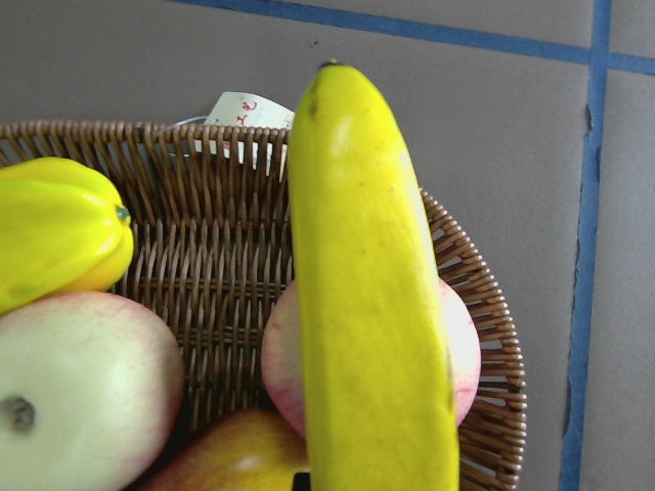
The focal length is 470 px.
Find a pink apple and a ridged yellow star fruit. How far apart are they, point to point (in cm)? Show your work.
Pink apple: at (280, 343), depth ≈ 16.7 cm
Ridged yellow star fruit: at (67, 240), depth ≈ 17.8 cm
Offset across the image ≈ 8.9 cm
Depth offset = 17.8 − 16.7 = 1.1 cm
Distance = √(offset across the image² + depth offset²) = √(8.9² + 1.1²) = 9.0 cm
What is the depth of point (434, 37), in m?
0.26
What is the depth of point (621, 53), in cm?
26.4
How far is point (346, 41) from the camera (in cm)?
26.1
